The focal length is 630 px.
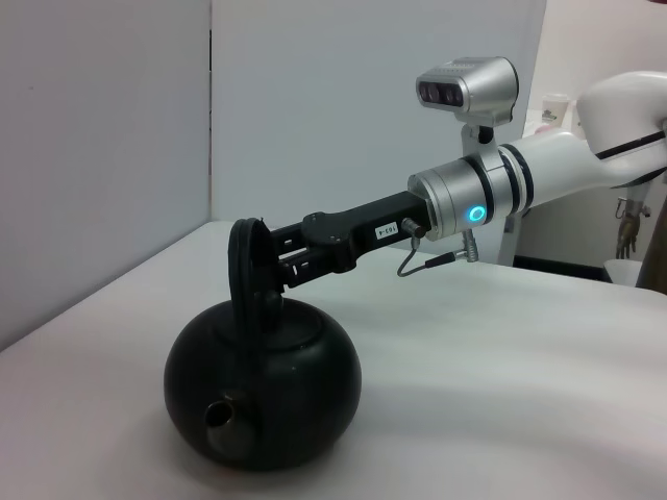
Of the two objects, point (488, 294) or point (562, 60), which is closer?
point (488, 294)

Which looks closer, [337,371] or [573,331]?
[337,371]

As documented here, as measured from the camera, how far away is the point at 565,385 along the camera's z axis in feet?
1.771

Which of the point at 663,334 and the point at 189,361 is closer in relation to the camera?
the point at 189,361

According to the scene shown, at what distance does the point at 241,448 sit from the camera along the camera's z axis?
374 mm

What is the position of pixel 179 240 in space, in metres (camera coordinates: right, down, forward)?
(-0.188, -0.016, 0.816)

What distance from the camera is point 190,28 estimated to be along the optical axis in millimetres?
749

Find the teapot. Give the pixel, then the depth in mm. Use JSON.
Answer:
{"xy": [266, 385], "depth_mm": 378}

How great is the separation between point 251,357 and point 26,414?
0.631ft

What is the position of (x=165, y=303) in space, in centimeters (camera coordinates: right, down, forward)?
(-16.2, 5.1, 64.0)

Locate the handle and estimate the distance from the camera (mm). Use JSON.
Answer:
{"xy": [247, 274], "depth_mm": 378}

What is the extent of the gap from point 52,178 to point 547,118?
77.25 inches

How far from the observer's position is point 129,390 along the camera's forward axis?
19.48 inches

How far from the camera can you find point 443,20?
0.730 m

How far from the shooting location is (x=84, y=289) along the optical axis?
640 mm

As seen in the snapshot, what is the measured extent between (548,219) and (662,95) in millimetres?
2012

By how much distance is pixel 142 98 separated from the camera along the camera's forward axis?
676 millimetres

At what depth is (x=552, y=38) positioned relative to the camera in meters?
2.209

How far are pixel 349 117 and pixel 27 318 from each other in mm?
438
